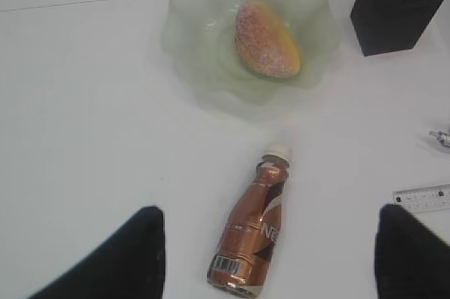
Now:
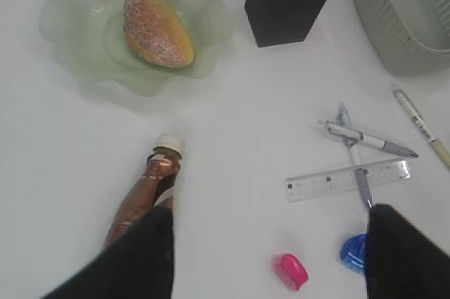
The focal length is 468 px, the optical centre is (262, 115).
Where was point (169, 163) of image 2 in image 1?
[277, 171]
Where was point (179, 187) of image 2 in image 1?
[287, 194]
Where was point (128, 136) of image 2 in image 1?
[238, 144]
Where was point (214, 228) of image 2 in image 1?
[321, 237]
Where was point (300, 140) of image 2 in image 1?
[410, 152]
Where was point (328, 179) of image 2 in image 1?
[440, 194]
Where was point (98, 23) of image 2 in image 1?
[212, 36]
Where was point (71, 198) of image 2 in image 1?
[188, 201]
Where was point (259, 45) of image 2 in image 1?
[366, 54]
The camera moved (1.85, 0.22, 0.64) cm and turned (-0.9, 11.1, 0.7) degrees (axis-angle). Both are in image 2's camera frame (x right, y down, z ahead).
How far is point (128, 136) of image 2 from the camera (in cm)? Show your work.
Same point in image 1: (238, 144)
Lens distortion: small
Without the rotation = (238, 144) rotated by (0.9, -11.1, -0.7) degrees = (145, 138)
Shift in x = 145 - 128 = 17 px
Pixels from centre = 145 - 262 = -117 px
Depth = (focal length * move right - pixels from centre * move ahead) / shift = (468 * 1.85 - (-117) * 0.64) / 17 = (865.8 - (-74.88)) / 17 = 940.68 / 17 = 55.3 cm
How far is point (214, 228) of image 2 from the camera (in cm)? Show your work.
Same point in image 1: (321, 237)
Lens distortion: small
Without the rotation = (321, 237) rotated by (0.9, -11.1, -0.7) degrees = (231, 228)
Shift in x = 231 - 214 = 17 px
Pixels from centre = 231 - 262 = -31 px
Depth = (focal length * move right - pixels from centre * move ahead) / shift = (468 * 1.85 - (-31) * 0.64) / 17 = (865.8 - (-19.84)) / 17 = 885.64 / 17 = 52.1 cm
